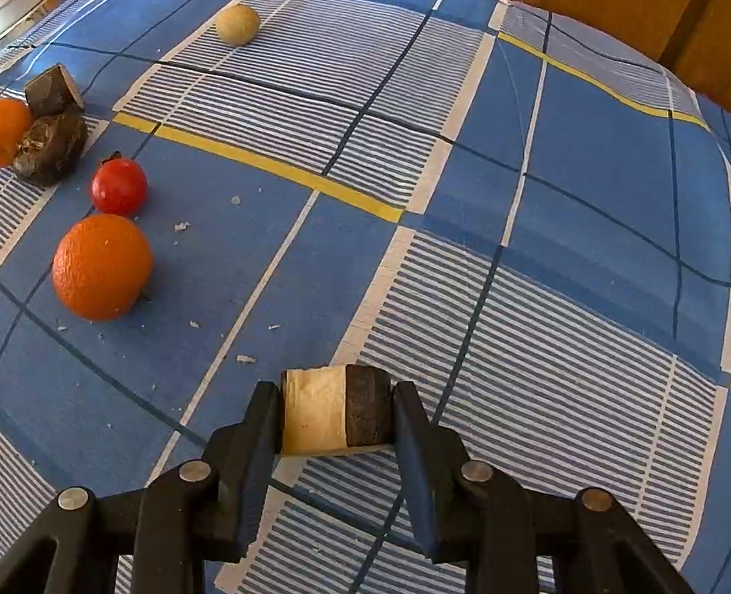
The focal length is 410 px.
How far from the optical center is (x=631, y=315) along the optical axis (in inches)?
5.88

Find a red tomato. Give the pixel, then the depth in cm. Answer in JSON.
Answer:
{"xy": [118, 186], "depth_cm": 14.1}

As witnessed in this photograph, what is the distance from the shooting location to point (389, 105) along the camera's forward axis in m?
0.183

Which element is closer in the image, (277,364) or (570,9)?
(277,364)

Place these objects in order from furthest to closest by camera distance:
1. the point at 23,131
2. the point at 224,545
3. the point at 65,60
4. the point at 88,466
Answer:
1. the point at 65,60
2. the point at 23,131
3. the point at 88,466
4. the point at 224,545

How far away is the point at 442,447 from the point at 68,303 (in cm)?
12.8

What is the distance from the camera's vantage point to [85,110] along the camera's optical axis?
181 mm

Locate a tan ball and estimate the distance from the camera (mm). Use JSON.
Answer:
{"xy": [237, 25], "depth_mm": 189}

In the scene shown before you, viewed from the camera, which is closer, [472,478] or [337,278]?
[472,478]

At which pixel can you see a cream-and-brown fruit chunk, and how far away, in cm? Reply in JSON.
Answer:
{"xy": [323, 411], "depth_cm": 10.8}

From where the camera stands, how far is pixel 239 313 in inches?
5.64

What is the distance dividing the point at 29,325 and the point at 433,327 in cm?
16.8

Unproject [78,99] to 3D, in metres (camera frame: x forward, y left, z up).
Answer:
(0.171, 0.161, 0.112)

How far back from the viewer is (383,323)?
0.144 metres

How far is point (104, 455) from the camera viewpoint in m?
0.119

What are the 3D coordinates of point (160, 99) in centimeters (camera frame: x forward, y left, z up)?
(18.3, 10.9, 10.7)

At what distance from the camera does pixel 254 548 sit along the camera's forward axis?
112 millimetres

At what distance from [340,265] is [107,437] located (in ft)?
0.357

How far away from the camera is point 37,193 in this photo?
159 millimetres

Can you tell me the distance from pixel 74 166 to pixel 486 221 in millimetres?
202
